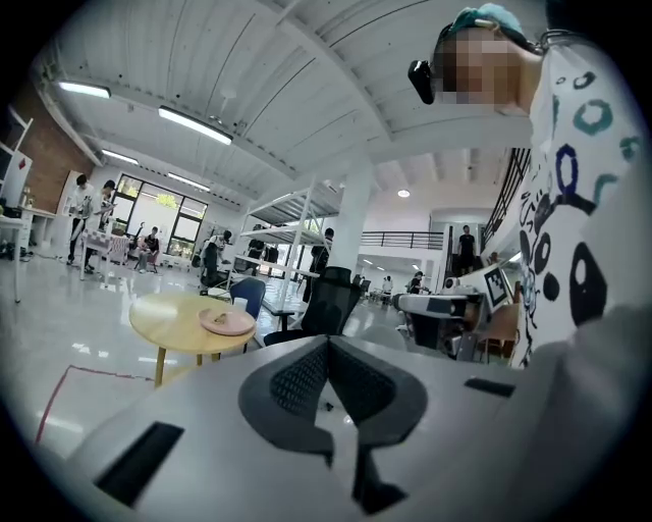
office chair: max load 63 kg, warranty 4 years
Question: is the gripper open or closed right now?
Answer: it looks closed, or nearly so, with the two jaws meeting at their tips.

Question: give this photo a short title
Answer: fisheye view of a busy indoor workspace

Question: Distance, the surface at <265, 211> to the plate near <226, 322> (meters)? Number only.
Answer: 2.41

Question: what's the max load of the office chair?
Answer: the office chair's max load is 63 kg.

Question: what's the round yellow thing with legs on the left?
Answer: a table

